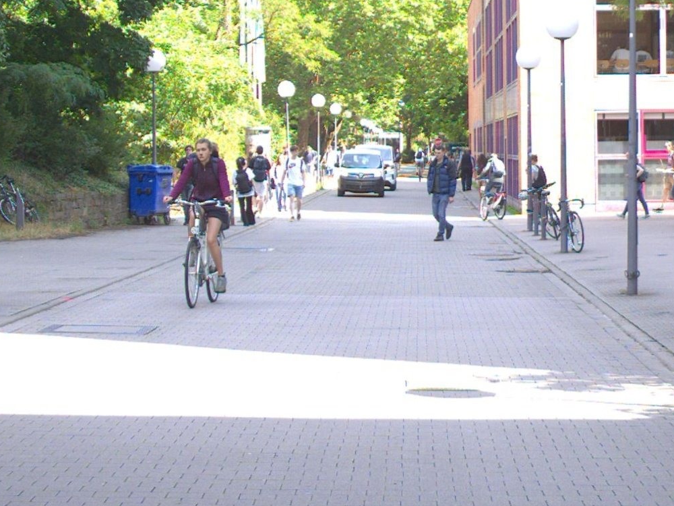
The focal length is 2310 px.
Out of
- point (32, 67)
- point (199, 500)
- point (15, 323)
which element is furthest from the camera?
point (32, 67)

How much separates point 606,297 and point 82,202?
76.8 feet

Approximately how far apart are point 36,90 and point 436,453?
33.0m

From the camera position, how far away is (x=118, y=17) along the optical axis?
168 feet

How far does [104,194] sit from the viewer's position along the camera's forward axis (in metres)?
49.3

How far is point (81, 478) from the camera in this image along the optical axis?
1143 centimetres

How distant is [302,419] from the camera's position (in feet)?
45.6

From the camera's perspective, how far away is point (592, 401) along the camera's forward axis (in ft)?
49.4

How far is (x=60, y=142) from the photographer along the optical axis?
48.9 m

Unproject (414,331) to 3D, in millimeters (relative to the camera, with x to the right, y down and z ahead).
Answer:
(699, 708, 20996)

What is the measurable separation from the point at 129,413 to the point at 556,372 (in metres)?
4.14

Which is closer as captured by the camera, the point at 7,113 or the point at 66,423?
the point at 66,423

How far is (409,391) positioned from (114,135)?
3614cm

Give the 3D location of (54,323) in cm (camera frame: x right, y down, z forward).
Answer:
(-259, 64, 2135)

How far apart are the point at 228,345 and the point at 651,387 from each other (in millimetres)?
4612

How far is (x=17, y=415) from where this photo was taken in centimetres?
1383

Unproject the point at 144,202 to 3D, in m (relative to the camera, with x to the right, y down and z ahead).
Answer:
(-4.32, -1.12, 52.10)

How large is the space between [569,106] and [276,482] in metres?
51.5

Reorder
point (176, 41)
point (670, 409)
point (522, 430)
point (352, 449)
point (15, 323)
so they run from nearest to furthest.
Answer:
point (352, 449) → point (522, 430) → point (670, 409) → point (15, 323) → point (176, 41)

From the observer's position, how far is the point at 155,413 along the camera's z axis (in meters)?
14.1

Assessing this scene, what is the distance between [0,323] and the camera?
21.0 m

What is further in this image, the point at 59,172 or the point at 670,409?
the point at 59,172

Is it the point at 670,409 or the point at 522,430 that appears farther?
the point at 670,409
